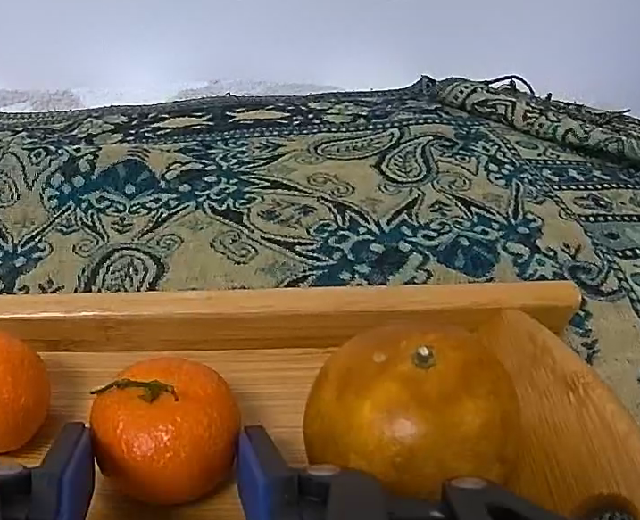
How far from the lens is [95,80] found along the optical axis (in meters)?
0.49

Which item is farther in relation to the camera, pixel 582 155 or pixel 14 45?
pixel 14 45

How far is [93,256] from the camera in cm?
26.7

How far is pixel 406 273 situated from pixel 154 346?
10.7 centimetres

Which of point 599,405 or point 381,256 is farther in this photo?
point 381,256

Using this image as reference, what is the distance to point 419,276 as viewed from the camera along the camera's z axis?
0.865ft

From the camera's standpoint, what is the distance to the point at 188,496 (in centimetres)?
15.6

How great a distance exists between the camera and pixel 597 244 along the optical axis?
28.9 cm

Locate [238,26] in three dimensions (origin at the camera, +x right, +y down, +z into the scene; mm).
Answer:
(-56, -177, 481)

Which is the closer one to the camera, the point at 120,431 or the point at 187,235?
the point at 120,431

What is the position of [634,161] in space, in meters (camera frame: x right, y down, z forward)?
(0.188, -0.057, 0.359)

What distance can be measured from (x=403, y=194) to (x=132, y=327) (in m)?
0.16

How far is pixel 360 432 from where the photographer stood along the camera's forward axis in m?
0.14

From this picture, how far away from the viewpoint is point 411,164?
34.5cm

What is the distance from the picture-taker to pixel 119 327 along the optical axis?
0.20m

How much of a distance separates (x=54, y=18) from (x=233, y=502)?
16.81 inches

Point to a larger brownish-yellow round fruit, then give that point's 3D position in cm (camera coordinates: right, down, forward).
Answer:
(412, 404), at (2.1, 3.1, 14.3)

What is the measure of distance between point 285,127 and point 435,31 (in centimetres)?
18.6

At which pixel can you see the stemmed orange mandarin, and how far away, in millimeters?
(165,429), 153 millimeters
